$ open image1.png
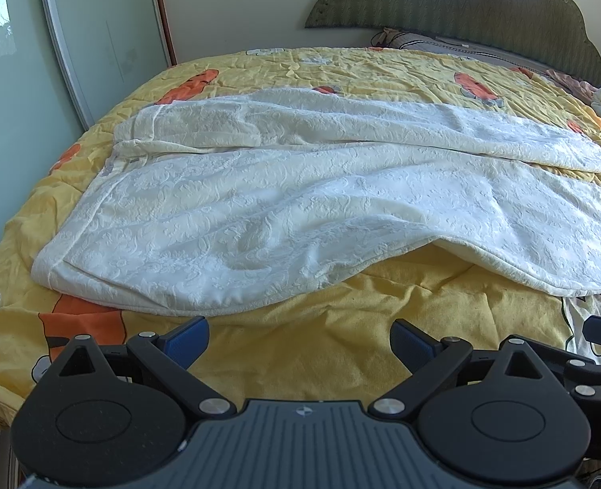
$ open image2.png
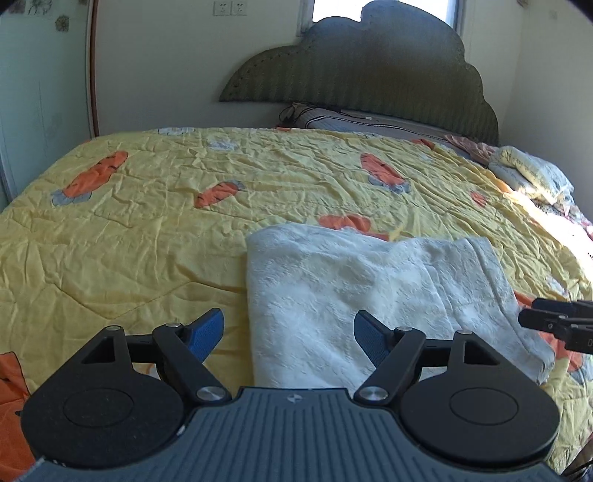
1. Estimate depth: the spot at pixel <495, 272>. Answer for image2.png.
~251 mm
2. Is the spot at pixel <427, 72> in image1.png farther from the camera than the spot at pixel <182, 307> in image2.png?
yep
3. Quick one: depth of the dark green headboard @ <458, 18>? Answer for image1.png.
~1051 mm
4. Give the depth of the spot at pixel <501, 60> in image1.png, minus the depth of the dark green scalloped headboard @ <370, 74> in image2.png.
-428 mm
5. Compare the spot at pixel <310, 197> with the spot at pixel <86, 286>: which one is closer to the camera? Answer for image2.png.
the spot at pixel <86, 286>
